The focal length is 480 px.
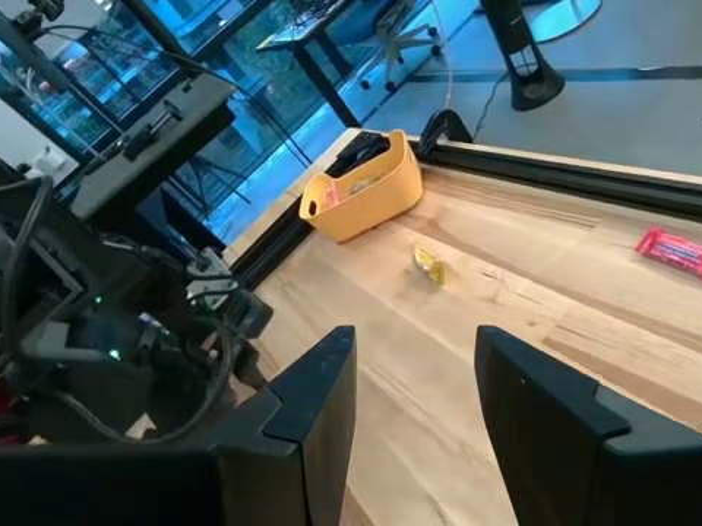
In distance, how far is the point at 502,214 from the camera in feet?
1.540

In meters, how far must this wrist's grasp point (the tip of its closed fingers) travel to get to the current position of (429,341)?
0.317

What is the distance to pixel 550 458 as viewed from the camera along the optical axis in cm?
7.0

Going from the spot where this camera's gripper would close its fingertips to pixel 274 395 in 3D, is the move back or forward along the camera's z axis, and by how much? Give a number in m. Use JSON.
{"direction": "back", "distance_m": 0.037}

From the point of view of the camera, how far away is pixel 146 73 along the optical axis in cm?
325.1

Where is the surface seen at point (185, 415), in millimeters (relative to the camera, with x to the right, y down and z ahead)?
(-121, 112, 355)

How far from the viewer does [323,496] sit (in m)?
0.071

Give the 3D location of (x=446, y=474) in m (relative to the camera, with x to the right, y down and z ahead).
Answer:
(0.067, 0.147, 0.326)

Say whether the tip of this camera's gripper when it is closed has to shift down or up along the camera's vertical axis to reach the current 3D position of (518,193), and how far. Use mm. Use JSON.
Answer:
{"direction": "up", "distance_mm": 89}

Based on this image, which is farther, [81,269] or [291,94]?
[291,94]

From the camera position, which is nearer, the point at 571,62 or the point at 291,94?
the point at 571,62

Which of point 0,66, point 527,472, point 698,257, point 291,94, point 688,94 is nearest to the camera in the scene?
point 527,472

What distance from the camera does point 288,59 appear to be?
3457 mm

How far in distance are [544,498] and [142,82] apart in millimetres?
3701

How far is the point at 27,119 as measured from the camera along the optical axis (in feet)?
8.286

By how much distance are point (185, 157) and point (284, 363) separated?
0.698m

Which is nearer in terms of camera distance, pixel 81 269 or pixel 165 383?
pixel 81 269

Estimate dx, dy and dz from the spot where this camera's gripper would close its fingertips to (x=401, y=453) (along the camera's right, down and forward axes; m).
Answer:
(0.022, 0.126, 0.251)

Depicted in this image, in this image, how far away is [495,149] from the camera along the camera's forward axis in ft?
1.759

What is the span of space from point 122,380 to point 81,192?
1.009m

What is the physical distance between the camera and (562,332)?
34.4cm

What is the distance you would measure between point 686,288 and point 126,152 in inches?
44.11

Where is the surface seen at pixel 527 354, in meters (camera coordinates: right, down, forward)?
(0.033, 0.017, 0.087)

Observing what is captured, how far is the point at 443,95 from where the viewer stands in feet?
9.100

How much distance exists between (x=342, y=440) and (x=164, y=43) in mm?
1472

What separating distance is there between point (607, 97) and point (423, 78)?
1.485m

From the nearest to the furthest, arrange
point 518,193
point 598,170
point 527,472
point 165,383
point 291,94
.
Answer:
point 527,472 < point 165,383 < point 598,170 < point 518,193 < point 291,94
